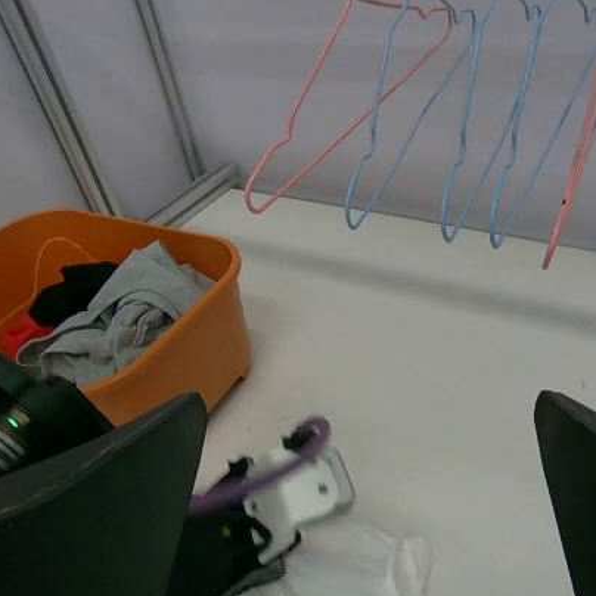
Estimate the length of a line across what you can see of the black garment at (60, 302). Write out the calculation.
Real size ≈ 9.8 cm
Opposite edges: (40, 324), (98, 263)
Size in the image = √((98 − 40)² + (324 − 263)²) = 84 px
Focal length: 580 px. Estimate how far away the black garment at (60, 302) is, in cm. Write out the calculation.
Distance from the camera = focal length × real size ÷ size in the image = 580 × 9.8 ÷ 84 = 67.7 cm
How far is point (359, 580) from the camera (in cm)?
53.5
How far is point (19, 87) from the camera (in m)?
0.833
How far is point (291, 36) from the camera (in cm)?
92.9
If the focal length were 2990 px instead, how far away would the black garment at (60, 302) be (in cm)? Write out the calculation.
Distance from the camera = focal length × real size ÷ size in the image = 2990 × 9.8 ÷ 84 = 348.8 cm
